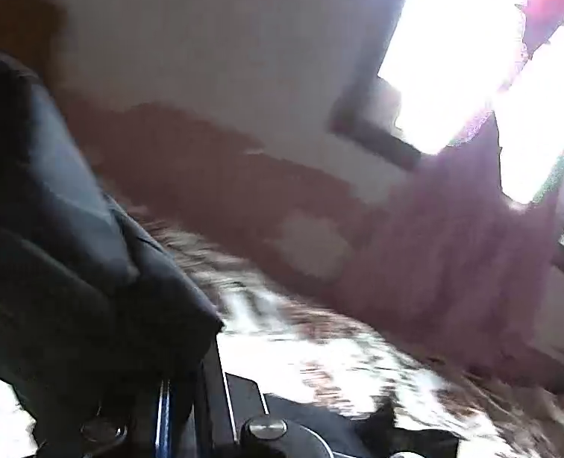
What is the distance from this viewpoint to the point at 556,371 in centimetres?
144.4

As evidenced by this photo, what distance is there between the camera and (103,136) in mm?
1291

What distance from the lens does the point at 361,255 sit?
53.18 inches

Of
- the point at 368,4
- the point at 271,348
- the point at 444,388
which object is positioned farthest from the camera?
the point at 368,4

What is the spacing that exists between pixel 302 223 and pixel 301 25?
23.17 inches

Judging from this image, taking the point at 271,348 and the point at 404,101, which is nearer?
the point at 271,348

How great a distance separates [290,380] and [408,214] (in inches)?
31.73

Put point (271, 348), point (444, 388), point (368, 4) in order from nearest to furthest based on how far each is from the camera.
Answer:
point (271, 348), point (444, 388), point (368, 4)

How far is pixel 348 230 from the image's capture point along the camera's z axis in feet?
4.479

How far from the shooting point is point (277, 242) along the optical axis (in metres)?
1.361

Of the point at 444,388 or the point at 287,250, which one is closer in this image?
the point at 444,388

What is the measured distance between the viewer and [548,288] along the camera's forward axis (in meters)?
1.404

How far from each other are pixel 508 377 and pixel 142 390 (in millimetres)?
1610

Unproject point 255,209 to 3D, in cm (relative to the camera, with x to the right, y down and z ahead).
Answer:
(-7.7, -5.7, 134.6)

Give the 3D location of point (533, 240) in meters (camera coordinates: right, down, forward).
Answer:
(0.827, 0.039, 1.341)

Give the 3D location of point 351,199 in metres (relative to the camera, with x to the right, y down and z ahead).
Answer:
(0.208, -0.085, 1.355)

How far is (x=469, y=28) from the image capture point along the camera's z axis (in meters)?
1.331

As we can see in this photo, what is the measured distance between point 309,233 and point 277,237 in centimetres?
9.6

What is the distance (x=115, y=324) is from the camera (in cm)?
9.2

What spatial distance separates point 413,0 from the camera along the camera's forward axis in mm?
1292

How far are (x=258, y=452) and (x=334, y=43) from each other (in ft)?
4.474

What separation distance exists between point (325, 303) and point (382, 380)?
424 mm

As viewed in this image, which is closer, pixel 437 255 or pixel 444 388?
pixel 444 388
